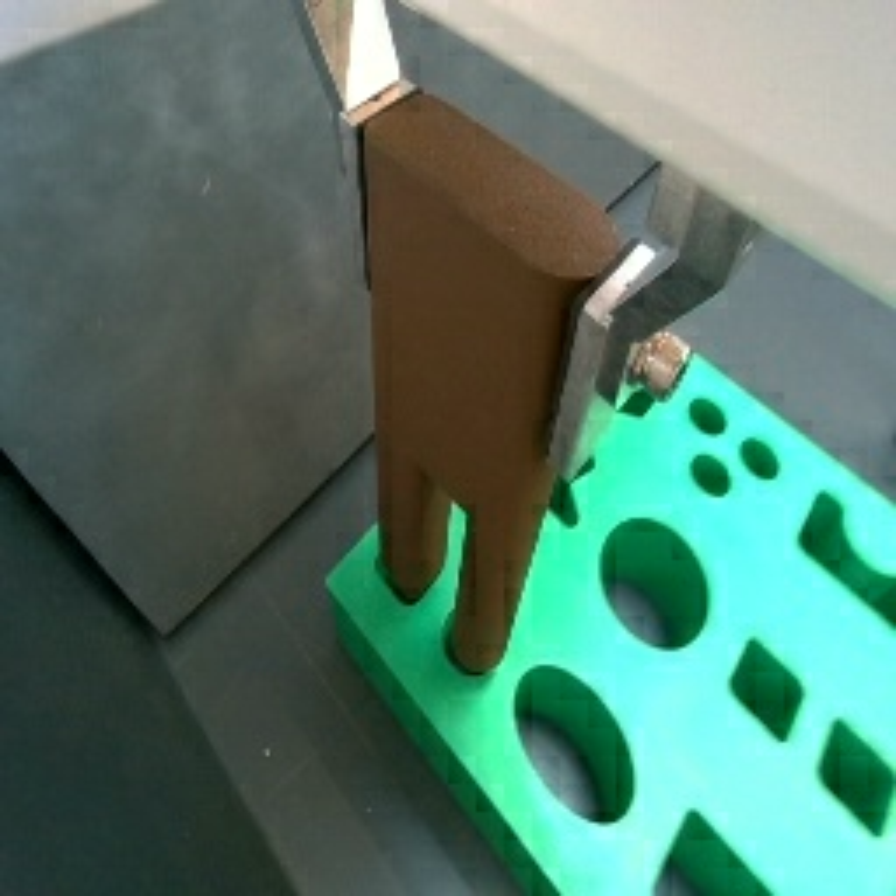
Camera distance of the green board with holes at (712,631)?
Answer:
9.9 in
